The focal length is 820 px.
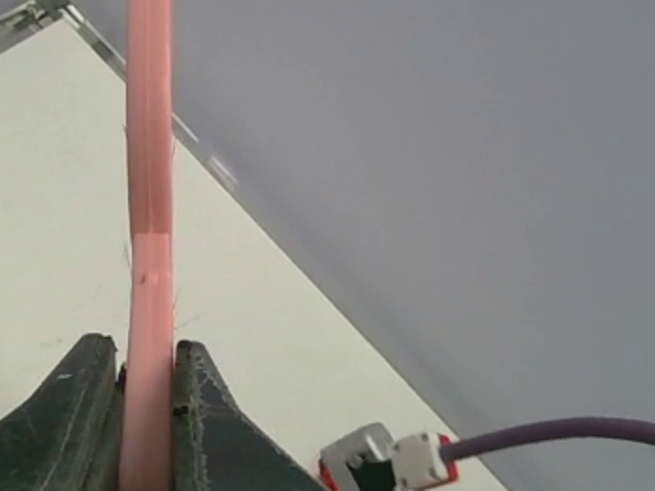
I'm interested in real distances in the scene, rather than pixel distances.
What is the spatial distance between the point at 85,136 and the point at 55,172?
0.065 meters

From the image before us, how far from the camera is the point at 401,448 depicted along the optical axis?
34.1cm

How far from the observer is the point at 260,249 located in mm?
811

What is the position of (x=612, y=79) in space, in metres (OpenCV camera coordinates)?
(0.231, -0.137, 0.730)

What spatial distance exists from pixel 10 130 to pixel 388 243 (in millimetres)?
399

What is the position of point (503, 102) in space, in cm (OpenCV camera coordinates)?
(15.0, -12.5, 75.8)

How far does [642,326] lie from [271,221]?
371mm

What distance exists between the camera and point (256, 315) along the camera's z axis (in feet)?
2.440

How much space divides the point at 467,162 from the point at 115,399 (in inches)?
27.85

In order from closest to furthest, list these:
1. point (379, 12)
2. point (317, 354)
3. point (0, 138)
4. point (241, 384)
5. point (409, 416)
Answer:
1. point (0, 138)
2. point (241, 384)
3. point (379, 12)
4. point (317, 354)
5. point (409, 416)

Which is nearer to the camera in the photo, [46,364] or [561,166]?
[46,364]

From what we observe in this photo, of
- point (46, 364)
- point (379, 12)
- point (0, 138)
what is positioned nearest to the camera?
point (46, 364)

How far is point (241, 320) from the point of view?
28.43 inches

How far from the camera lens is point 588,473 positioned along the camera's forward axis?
0.947m

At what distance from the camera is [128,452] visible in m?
0.106

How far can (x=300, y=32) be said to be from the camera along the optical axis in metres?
0.761

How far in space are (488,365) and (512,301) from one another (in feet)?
0.281

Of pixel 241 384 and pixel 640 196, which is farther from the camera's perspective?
pixel 640 196

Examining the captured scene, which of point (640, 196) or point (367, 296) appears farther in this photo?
point (367, 296)

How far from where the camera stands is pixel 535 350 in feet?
2.889

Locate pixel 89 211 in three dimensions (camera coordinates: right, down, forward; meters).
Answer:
(-0.194, -0.028, 0.644)

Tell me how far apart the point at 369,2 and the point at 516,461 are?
21.18 inches

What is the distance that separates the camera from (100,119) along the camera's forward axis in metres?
0.721
